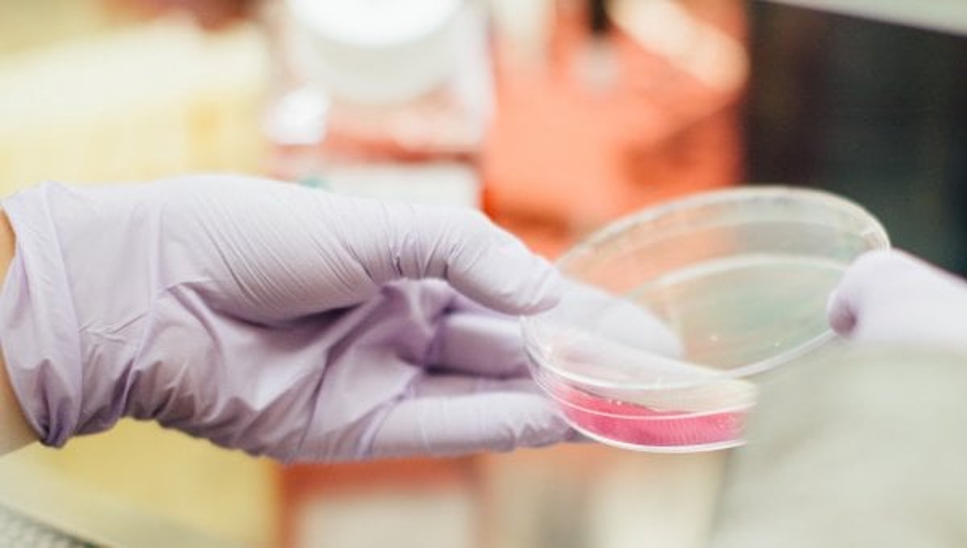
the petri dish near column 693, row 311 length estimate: 10 cm
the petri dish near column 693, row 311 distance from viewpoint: 57 cm
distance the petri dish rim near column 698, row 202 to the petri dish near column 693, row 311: 3 cm
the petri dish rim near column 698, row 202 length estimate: 10 cm
